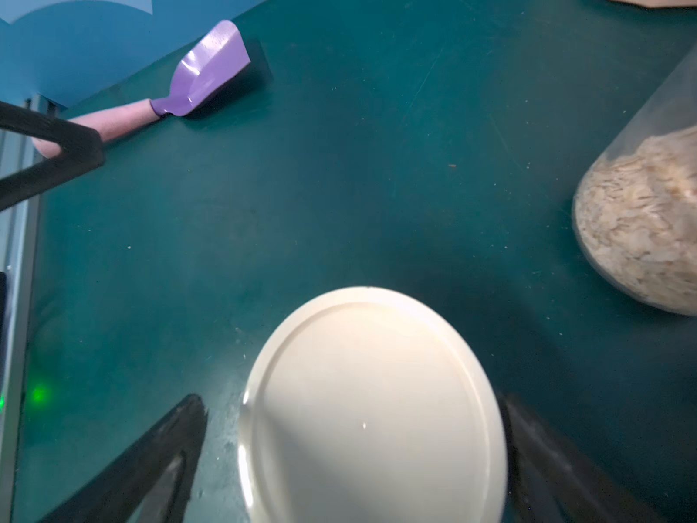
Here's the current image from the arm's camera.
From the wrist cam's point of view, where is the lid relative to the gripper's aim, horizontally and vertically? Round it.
Right: 1 cm / up: 1 cm.
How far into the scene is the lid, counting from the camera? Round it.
Around 8 cm.
